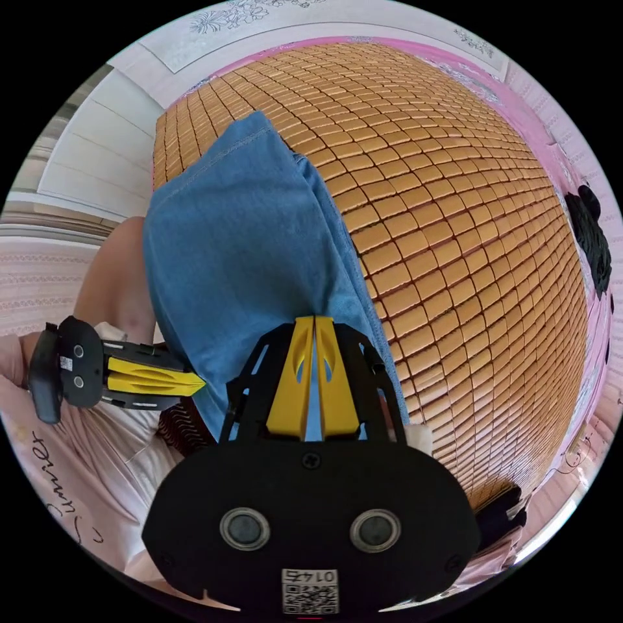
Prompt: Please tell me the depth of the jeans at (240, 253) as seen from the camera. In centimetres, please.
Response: 15.8

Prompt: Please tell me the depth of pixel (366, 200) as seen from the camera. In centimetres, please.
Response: 16.7

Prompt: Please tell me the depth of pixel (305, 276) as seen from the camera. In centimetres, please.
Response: 15.8

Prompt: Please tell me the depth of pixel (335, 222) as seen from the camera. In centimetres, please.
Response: 15.5

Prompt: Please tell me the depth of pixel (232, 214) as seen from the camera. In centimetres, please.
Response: 15.3

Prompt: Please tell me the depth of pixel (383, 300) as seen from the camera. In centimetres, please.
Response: 17.5

